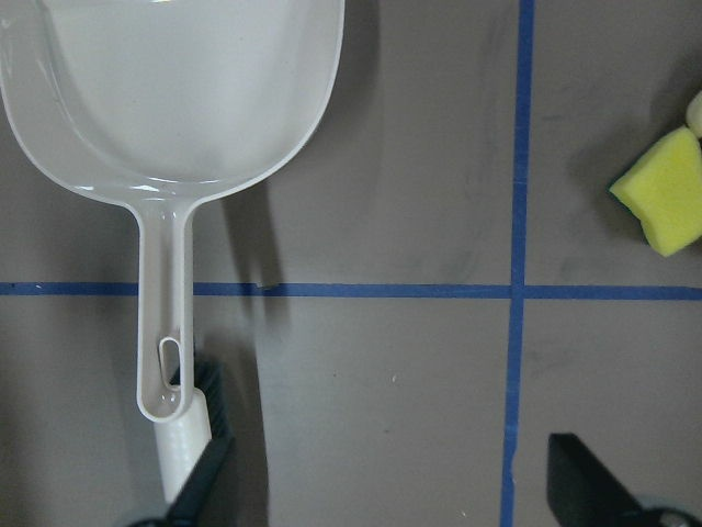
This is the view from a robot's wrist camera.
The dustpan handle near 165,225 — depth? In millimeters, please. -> The dustpan handle near 165,225 sits about 311 millimeters away.
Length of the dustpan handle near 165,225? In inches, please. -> Looks like 5.0 inches.
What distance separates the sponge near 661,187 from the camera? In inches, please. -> That's 12.5 inches.
